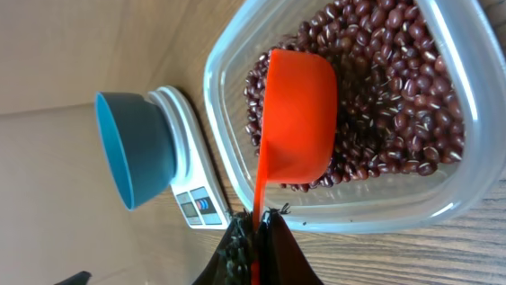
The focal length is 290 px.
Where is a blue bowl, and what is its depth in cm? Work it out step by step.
Position in the image: (131, 123)
Endpoints: (123, 93), (153, 197)
Apparent size = sqrt((153 - 123)^2 + (197 - 93)^2) = 108 px
Physical size: about 14.0 cm
Distance = focal length * physical size / apparent size = 290 * 14.0 / 108 = 37.6 cm
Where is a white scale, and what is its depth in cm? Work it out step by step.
Position in the image: (195, 189)
Endpoints: (161, 88), (210, 228)
Apparent size = sqrt((210 - 161)^2 + (228 - 88)^2) = 148 px
Physical size: about 21.1 cm
Distance = focal length * physical size / apparent size = 290 * 21.1 / 148 = 41.3 cm
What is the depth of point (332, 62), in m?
0.152
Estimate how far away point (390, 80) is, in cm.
13.3
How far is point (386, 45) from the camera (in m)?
0.130
